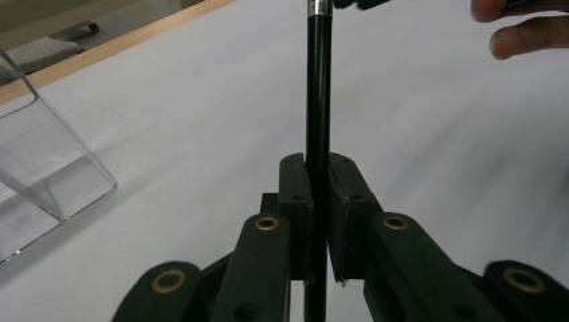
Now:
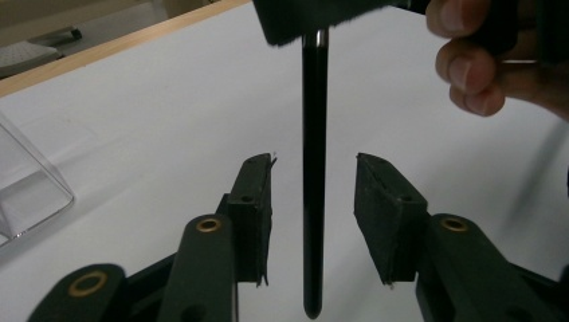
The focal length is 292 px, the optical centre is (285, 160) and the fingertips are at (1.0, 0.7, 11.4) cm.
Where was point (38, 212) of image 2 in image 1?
[84, 196]
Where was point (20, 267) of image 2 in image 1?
[73, 249]
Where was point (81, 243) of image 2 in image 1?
[126, 227]
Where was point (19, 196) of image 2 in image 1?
[66, 181]
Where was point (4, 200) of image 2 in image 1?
[53, 185]
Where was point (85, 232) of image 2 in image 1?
[129, 217]
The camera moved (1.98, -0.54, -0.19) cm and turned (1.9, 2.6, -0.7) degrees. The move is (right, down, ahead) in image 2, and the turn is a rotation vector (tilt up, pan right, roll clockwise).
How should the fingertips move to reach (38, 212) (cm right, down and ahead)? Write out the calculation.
In image 1: (84, 196)
Lens distortion: small, but there's too little parallax to triangulate reliably
Depth by eye ≈ 20.6 cm
Right of the camera ≈ -17.6 cm
Down from the camera ≈ 3.7 cm
Offset = (right, down, depth) - fingertips = (-17.6, 3.7, 20.6) - (1.0, 0.7, 11.4) = (-18.6, 3.0, 9.2) cm
Is that point where the fingertips would close? no
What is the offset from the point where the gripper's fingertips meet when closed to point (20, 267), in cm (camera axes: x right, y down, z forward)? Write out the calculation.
In image 1: (73, 249)
Lens distortion: small
Without the rotation = (73, 249) rotated by (-1.9, -2.6, 0.7) degrees = (48, 260)
Disparity in x = 48 - 20 = 28 px
Pixels from centre = 48 - 285 = -237 px
Depth = (focal length × move right - pixels from centre × move ahead) / disparity = (292 × 1.98 - (-237) × (-0.19)) / 28 = (578.16 - 45.03) / 28 = 533.13 / 28 = 19.0 cm
Right of the camera = (x - centre x) × depth / focal length = (20 - 285) × 19.0 / 292 = -17.2 cm
Down from the camera = (y - centre y) × depth / focal length = (267 - 160) × 19.0 / 292 = 7.0 cm
Offset = (right, down, depth) - fingertips = (-17.2, 7.0, 19.0) - (1.0, 0.7, 11.4) = (-18.2, 6.3, 7.6) cm
Is that point where the fingertips would close? no
